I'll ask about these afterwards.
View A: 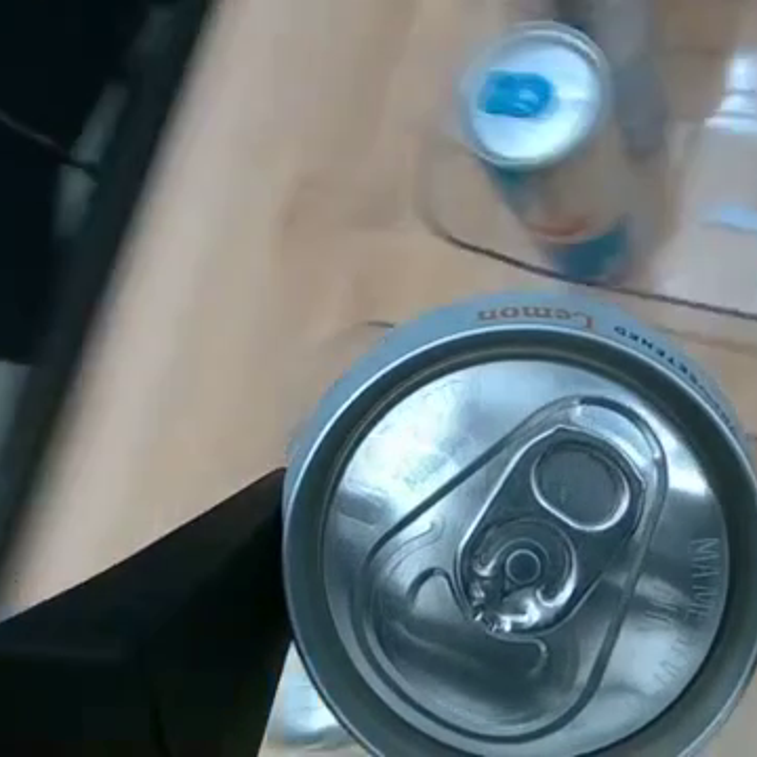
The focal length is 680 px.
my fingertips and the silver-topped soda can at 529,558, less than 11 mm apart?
No.
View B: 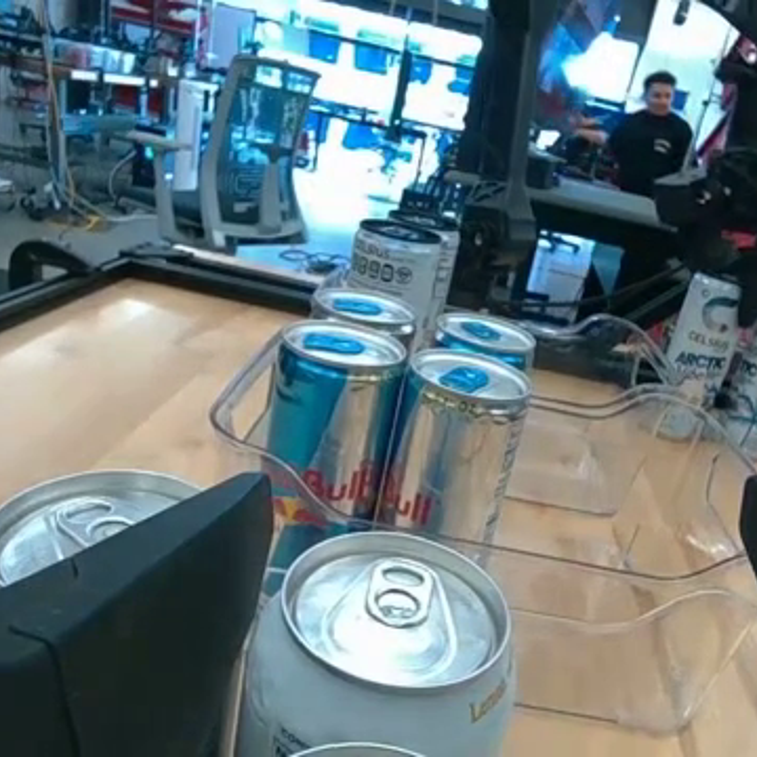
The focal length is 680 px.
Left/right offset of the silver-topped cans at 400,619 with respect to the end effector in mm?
24 mm to the left, more or less.
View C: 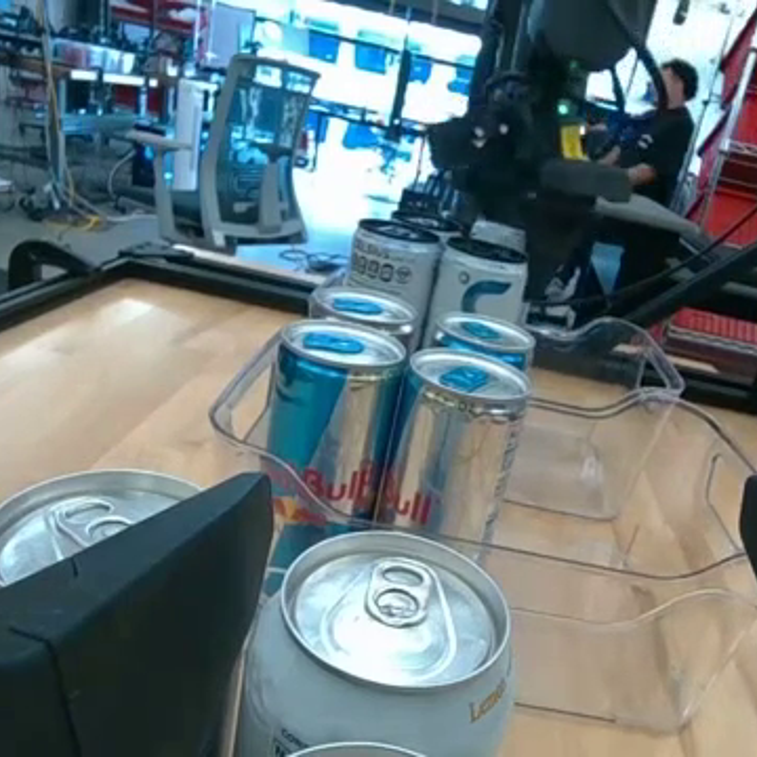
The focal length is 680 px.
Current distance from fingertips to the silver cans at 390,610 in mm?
70 mm from the fingertips.
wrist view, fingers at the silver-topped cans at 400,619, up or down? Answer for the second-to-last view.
Needs to go down.
